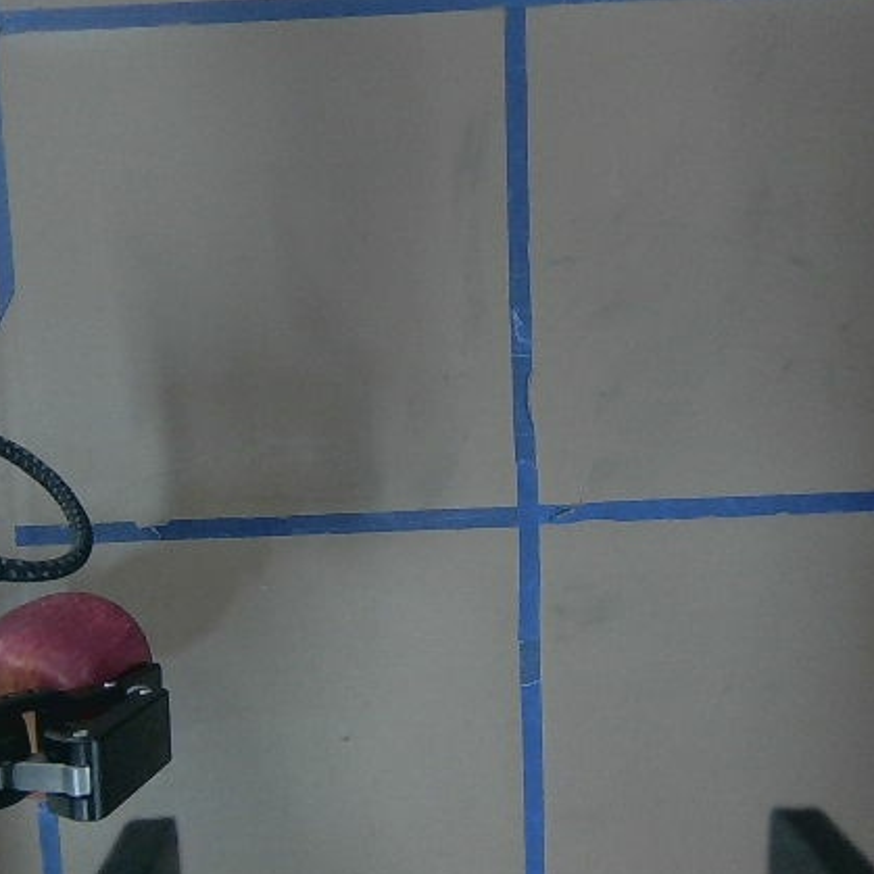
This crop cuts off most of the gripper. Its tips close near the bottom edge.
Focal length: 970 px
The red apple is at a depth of 371mm.
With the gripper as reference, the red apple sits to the left.
